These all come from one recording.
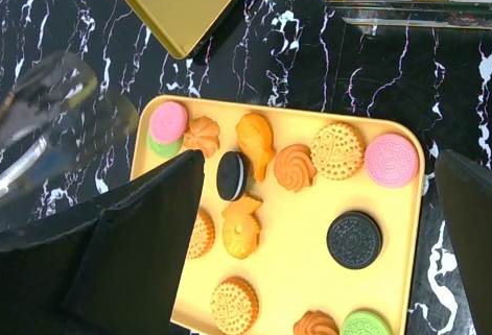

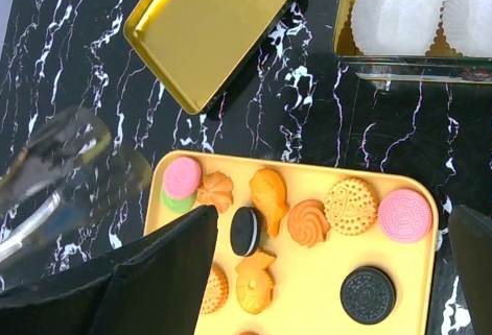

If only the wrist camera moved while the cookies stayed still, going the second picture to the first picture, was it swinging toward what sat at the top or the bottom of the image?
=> The bottom.
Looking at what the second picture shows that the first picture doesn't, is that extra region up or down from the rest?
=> Up.
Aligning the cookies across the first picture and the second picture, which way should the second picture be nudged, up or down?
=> Up.
